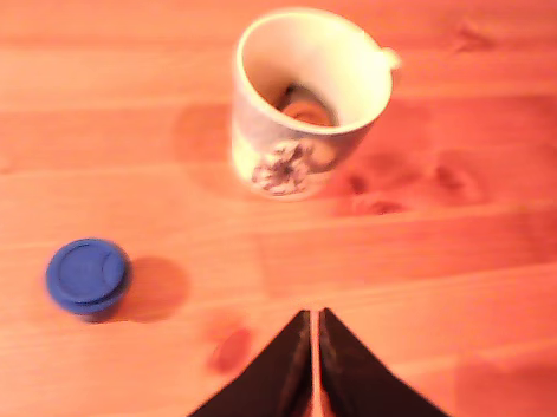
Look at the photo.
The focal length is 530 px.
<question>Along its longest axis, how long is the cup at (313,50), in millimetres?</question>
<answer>109</answer>
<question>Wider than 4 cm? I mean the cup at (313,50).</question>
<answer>Yes.</answer>
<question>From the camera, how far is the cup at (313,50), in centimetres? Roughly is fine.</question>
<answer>31</answer>
